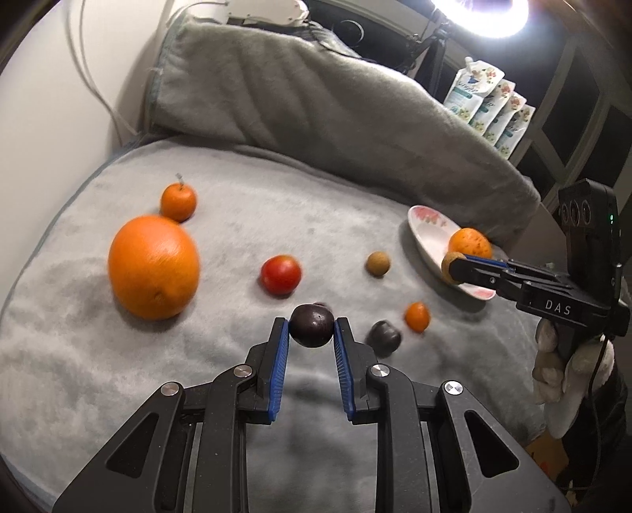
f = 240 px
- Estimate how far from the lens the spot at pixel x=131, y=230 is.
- Depth: 11.3 cm.
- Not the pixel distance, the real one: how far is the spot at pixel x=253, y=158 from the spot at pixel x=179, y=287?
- Straight line: 26.8 cm.
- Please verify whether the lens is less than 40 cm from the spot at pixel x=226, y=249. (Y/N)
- Y
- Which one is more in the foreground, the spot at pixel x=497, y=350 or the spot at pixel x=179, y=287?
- The spot at pixel x=179, y=287, it seems.
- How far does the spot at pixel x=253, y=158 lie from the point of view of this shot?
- The spot at pixel x=253, y=158 sits about 33.0 cm away.
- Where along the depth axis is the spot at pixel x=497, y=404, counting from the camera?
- Close to 17.3 cm.
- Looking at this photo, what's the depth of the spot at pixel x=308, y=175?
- The spot at pixel x=308, y=175 sits about 34.7 cm away.
